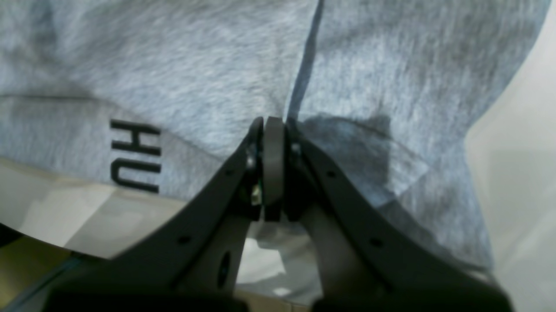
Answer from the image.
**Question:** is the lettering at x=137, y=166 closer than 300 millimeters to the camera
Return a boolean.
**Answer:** True

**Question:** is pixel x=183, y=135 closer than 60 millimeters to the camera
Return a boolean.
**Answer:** False

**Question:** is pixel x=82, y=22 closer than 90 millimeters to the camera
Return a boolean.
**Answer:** False

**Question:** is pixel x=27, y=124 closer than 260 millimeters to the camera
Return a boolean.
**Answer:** True

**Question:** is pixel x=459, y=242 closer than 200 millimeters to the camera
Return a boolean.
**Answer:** True

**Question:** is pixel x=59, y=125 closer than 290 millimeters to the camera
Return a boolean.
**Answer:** True

